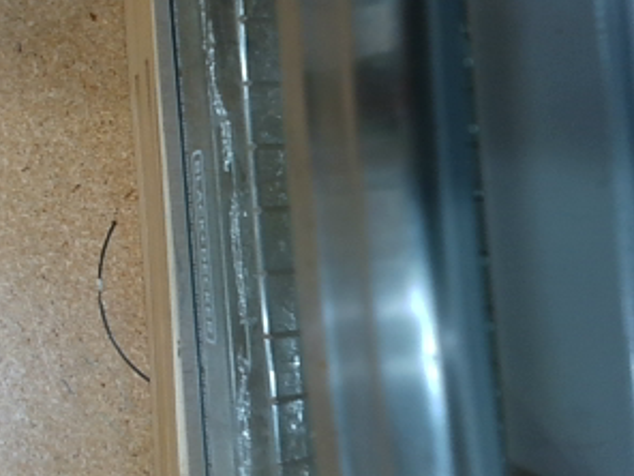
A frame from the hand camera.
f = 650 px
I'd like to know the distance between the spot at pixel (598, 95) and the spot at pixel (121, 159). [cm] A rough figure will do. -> roughly 24 cm
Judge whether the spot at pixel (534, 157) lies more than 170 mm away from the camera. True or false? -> false
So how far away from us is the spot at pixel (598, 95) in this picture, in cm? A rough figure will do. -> Estimated at 10 cm.
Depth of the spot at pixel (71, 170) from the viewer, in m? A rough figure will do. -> Close to 0.29 m.
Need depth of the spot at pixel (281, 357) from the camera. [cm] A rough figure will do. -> Approximately 22 cm.
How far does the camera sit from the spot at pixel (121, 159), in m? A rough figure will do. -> 0.30 m from the camera.
